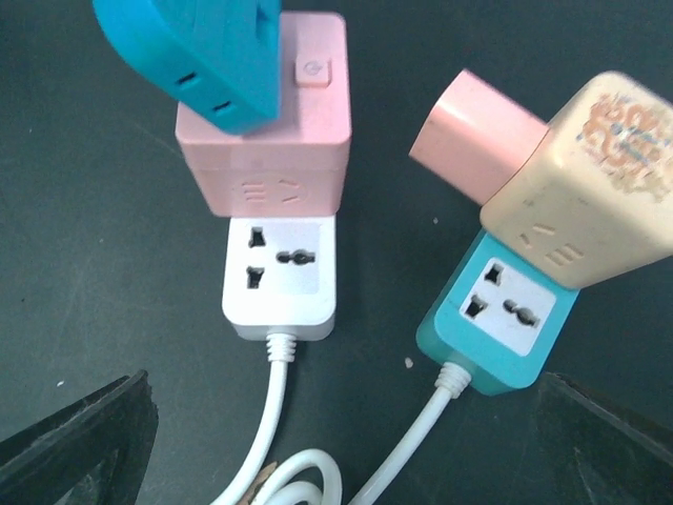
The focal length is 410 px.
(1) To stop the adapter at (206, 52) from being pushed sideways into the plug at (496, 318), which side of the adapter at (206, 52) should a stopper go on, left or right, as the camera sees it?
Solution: Right
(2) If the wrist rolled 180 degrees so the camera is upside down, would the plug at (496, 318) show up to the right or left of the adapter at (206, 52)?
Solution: Left
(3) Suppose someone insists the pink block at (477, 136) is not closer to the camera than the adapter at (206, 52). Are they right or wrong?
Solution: Right
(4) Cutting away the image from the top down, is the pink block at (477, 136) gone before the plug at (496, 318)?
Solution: Yes
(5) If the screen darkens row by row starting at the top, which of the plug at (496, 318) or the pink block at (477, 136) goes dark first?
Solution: The pink block
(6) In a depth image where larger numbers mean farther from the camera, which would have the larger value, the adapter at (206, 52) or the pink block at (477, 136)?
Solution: The pink block
